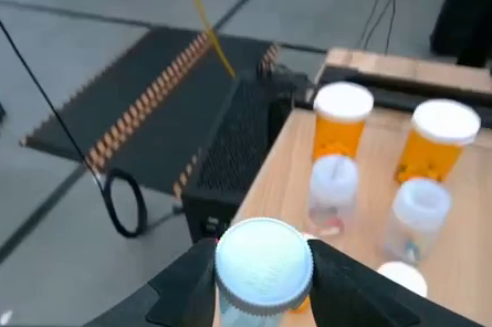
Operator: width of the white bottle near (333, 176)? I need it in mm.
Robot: 32 mm
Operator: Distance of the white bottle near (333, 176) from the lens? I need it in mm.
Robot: 245 mm
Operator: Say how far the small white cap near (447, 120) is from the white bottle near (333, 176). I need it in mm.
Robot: 101 mm
